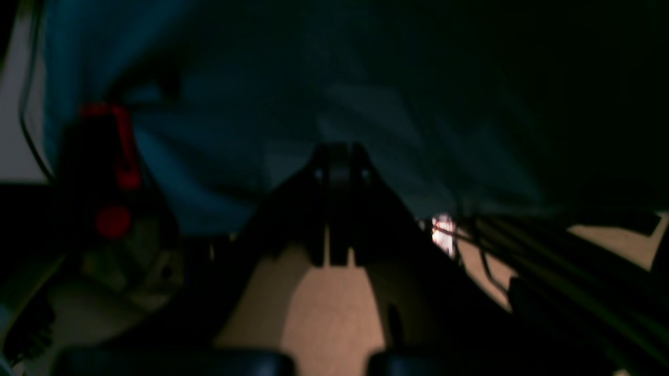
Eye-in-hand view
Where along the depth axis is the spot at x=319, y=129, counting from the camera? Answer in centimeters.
16.9

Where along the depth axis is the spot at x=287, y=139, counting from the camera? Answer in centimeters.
17.3

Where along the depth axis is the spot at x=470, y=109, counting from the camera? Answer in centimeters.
15.6

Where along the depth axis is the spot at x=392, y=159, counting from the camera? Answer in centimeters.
16.7

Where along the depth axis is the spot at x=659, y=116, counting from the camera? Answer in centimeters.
14.2

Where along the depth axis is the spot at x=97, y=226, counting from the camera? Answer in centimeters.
15.8

